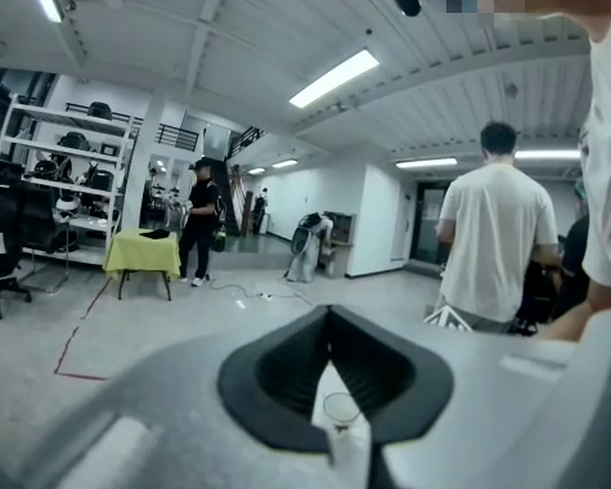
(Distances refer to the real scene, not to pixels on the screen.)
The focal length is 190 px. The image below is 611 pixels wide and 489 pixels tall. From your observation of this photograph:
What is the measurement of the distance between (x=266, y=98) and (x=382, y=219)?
336.5 cm

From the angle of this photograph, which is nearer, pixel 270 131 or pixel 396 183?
pixel 270 131

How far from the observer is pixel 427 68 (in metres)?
1.322

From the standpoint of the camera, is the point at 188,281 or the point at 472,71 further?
the point at 188,281

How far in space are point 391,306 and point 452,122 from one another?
10.084 ft

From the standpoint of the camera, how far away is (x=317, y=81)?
154.3 centimetres

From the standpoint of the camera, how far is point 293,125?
3.397 metres

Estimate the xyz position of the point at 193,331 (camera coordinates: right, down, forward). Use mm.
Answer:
(-990, 793, 1590)

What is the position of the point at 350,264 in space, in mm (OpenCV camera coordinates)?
(903, 415, 3881)

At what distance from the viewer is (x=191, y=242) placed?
251.2 cm

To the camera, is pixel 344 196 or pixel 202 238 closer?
pixel 202 238

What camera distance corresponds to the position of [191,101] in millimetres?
2386

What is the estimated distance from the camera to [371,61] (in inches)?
44.04

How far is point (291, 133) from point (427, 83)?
2.700 m

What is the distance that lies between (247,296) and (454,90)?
375.1cm

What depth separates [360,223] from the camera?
12.369ft

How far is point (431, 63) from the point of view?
1.249m

